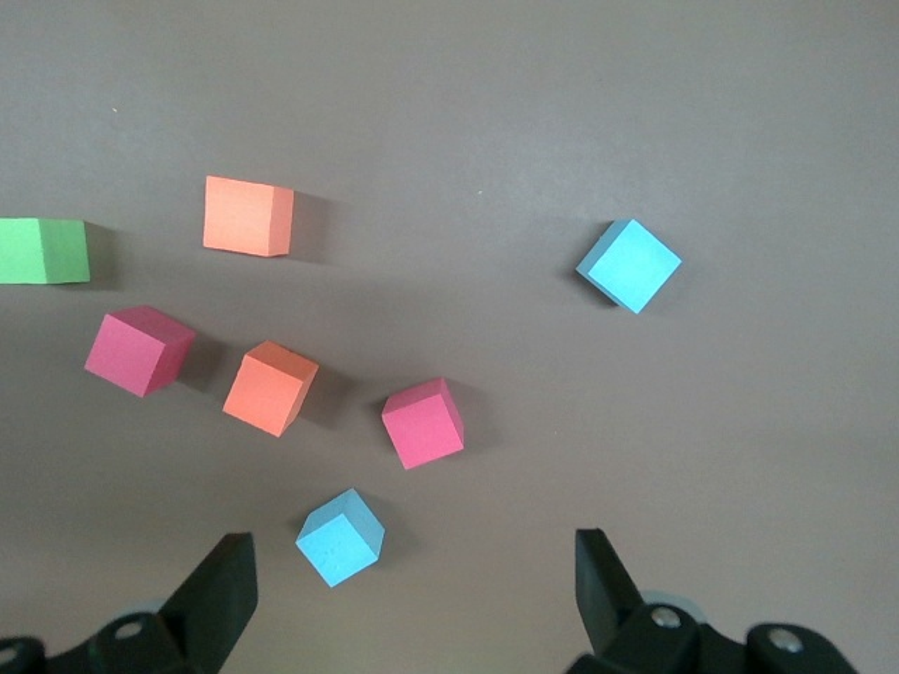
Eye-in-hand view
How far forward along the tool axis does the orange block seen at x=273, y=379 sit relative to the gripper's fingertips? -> Roughly 0.339 m ahead of the tips.
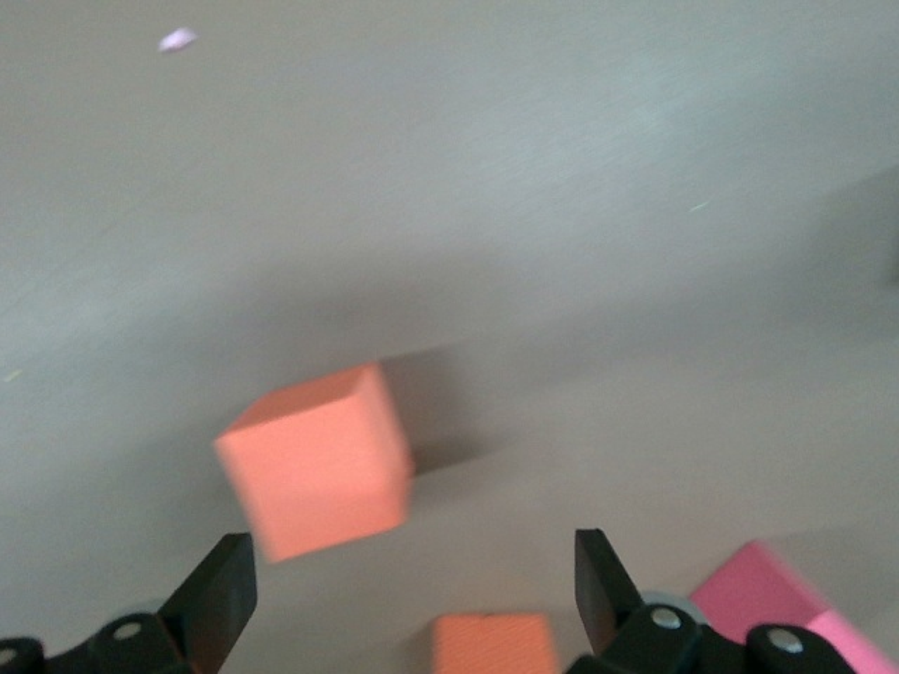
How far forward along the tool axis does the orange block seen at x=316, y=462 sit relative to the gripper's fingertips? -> Roughly 0.061 m ahead of the tips.
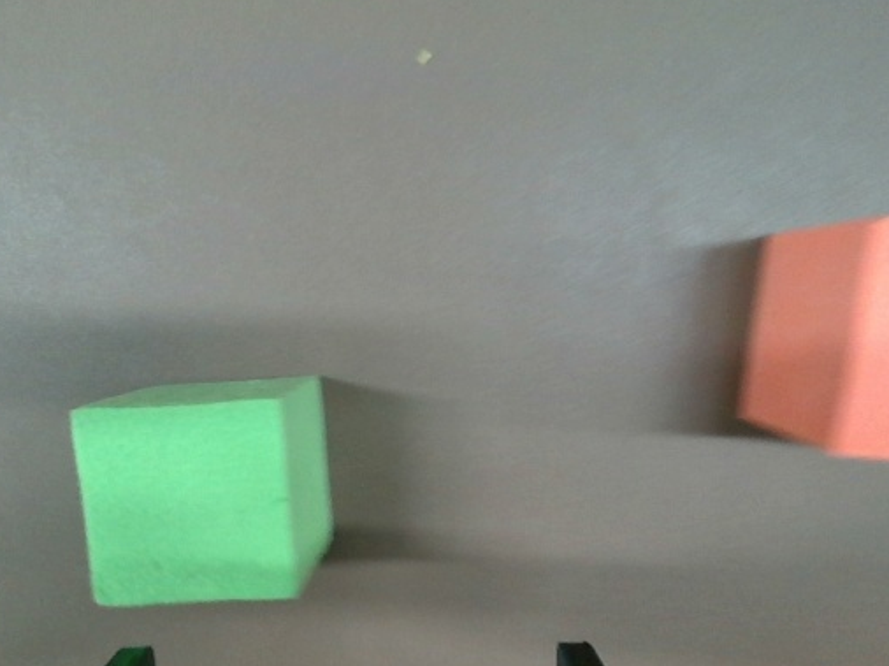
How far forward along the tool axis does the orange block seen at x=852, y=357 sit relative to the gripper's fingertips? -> Roughly 0.019 m ahead of the tips.
